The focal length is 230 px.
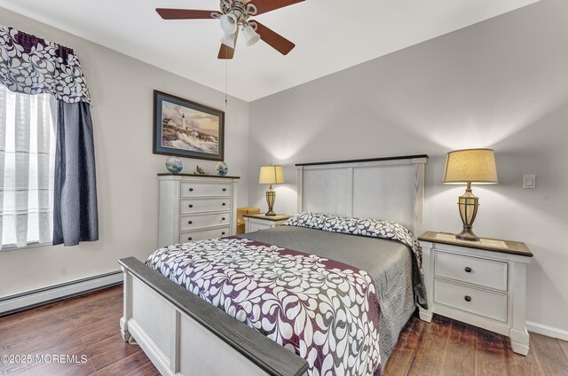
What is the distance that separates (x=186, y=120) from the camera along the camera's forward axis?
3.18m

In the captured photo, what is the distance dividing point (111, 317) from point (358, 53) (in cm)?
347

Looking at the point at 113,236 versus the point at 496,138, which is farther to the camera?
the point at 113,236

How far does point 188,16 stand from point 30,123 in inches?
70.4

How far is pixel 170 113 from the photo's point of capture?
9.87 feet

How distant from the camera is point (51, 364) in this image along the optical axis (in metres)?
1.41

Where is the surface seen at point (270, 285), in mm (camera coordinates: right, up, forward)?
(-62, -439, 1049)

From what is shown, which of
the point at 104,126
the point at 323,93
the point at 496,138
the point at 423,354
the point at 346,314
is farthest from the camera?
the point at 323,93

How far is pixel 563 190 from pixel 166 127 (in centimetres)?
389

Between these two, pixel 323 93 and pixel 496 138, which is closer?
pixel 496 138

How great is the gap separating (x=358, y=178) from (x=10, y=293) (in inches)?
135

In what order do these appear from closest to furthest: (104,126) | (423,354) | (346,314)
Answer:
(346,314) → (423,354) → (104,126)

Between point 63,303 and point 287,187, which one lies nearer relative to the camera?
point 63,303

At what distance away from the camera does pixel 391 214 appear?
2.46 metres

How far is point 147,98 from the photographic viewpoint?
9.25ft

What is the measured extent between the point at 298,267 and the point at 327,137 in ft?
7.09

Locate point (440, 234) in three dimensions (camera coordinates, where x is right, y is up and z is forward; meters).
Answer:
(1.43, -0.42, 2.12)

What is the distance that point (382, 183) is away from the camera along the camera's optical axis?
2.52m

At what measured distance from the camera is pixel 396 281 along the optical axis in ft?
5.23

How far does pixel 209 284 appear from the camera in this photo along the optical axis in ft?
3.77

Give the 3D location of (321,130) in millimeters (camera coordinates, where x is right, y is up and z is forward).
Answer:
(508, 771, 3129)

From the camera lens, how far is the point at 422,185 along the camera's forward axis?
2.27 meters

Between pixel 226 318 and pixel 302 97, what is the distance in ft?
9.98
